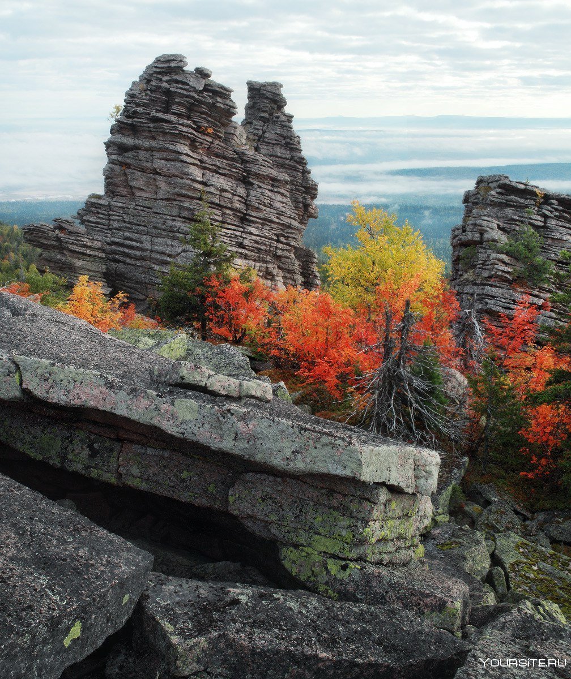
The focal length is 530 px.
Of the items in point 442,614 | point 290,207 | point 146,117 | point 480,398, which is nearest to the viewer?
point 442,614

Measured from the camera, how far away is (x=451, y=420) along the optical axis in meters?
15.8

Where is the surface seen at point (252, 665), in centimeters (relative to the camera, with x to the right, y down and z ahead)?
(-38, 378, 609)

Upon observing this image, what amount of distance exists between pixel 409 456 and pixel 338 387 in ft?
36.1

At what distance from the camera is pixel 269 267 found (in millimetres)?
56688

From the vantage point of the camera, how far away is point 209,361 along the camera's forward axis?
13.5 meters

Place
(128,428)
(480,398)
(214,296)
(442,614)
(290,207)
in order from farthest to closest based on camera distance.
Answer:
(290,207) > (214,296) > (480,398) > (128,428) > (442,614)

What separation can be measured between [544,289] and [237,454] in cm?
3705

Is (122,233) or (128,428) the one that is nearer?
(128,428)

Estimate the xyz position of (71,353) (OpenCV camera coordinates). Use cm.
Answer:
(-396, 26, 976)

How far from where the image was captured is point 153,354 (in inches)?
447

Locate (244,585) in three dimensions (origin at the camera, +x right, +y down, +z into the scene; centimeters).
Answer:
(-58, 347, 741)

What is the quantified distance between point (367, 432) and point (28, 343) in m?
6.31

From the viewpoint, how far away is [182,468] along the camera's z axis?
339 inches

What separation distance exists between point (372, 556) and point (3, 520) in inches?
200

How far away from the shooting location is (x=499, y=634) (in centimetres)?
678

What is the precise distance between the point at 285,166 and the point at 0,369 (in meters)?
58.1

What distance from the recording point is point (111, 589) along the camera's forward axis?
19.2 feet

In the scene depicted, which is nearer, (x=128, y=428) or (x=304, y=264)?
(x=128, y=428)

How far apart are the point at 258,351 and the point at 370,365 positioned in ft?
30.8

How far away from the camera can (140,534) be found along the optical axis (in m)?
9.35

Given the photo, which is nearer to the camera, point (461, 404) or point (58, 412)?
point (58, 412)

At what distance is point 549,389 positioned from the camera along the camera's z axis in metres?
14.8
